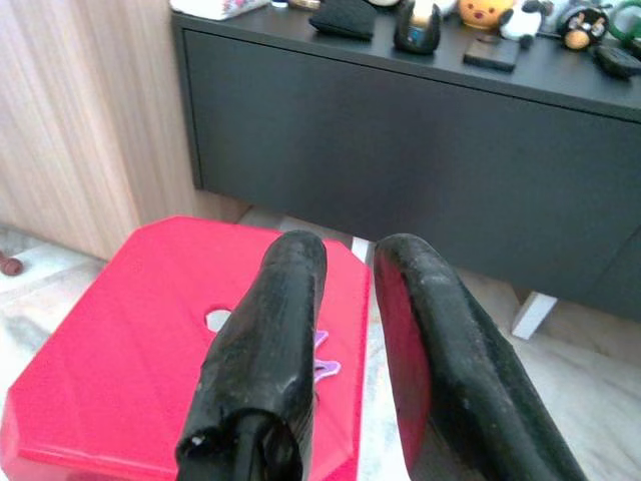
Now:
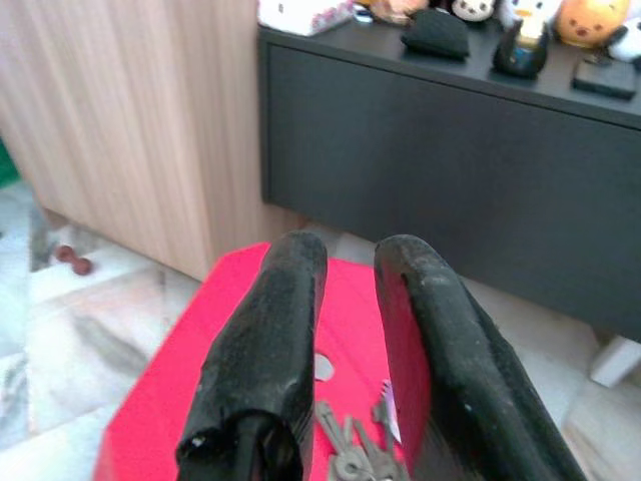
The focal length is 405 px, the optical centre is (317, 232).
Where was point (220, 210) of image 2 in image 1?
[150, 198]
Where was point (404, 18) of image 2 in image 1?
[316, 3]
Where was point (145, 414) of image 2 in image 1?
[54, 373]
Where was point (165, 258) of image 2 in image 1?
[99, 250]
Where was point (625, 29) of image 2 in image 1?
[511, 11]
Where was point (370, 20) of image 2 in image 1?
[285, 5]
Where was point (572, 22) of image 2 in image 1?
[470, 6]
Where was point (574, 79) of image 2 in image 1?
[464, 55]
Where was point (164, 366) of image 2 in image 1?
[74, 330]
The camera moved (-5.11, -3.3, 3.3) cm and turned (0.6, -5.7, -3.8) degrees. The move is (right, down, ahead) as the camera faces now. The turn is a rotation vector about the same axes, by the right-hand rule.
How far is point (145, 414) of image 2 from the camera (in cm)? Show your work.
Match in image 1: (54, 373)
Lens distortion: small
Corrected for the turn = (54, 373) rotated by (-0.6, 5.7, 3.8) degrees = (99, 354)
Shift in y = 354 − 414 = -60 px
Pixels from centre = 354 − 232 = 122 px
Depth = (focal length × move down − pixels from centre × move ahead) ÷ shift = (405 × (-3.3) − 122 × 3.3) ÷ (-60) = (-1336.5 − 402.6) ÷ (-60) = -1739.1 ÷ (-60) = 29.0 cm
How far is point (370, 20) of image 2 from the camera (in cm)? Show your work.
Match in image 1: (285, 5)
Lens distortion: small
Corrected for the turn = (285, 5) rotated by (-0.6, 5.7, 3.8) degrees = (340, 10)
Shift in x = 340 − 370 = -30 px
Pixels from centre = 340 − 317 = 23 px
Depth = (focal length × move right − pixels from centre × move ahead) ÷ shift = (405 × (-5.11) − 23 × 3.3) ÷ (-30) = (-2069.55 − 75.9) ÷ (-30) = -2145.45 ÷ (-30) = 71.5 cm
